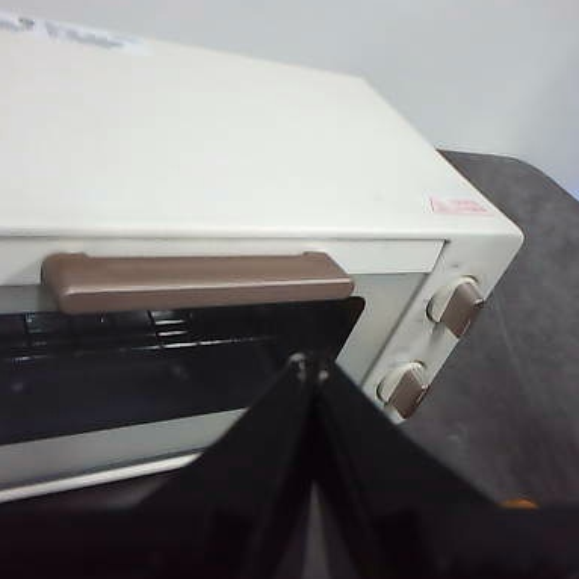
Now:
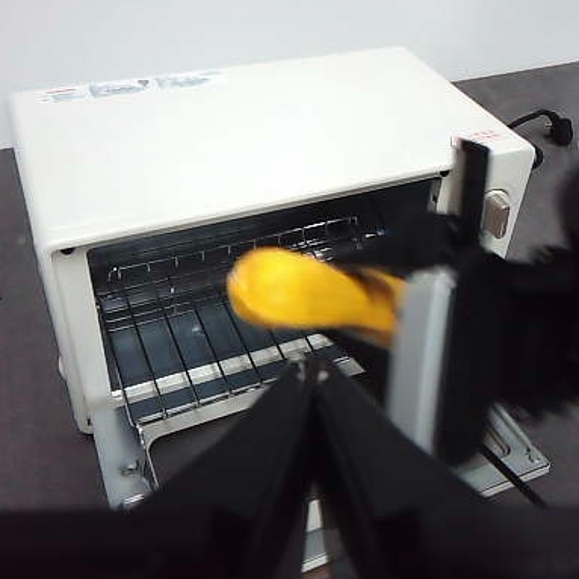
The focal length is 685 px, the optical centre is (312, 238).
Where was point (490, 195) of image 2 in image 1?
[461, 283]
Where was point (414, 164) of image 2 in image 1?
[396, 223]
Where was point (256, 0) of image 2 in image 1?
out of view
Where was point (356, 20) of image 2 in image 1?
[284, 45]
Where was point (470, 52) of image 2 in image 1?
hidden
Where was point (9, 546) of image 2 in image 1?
on the gripper
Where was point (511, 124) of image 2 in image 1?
hidden
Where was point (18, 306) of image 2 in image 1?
out of view
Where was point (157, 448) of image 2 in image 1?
out of view
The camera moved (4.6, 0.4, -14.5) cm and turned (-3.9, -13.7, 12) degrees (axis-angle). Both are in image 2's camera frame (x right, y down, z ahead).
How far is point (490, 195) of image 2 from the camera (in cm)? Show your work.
Same point in image 1: (461, 283)
Lens distortion: small
With the camera's turn undone = (461, 283) rotated by (3.9, 13.7, -12) degrees = (646, 185)
Shift in x = 646 - 490 = 156 px
Pixels from centre = 646 - 312 = 334 px
Depth = (focal length * move right - pixels from centre * move ahead) / shift = (685 * 4.6 - 334 * (-14.5)) / 156 = (3151 - (-4843)) / 156 = 7994 / 156 = 51.2 cm
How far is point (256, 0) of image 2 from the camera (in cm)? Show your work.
Same point in image 1: out of view, so can't triangulate
Depth by eye: about 86.3 cm
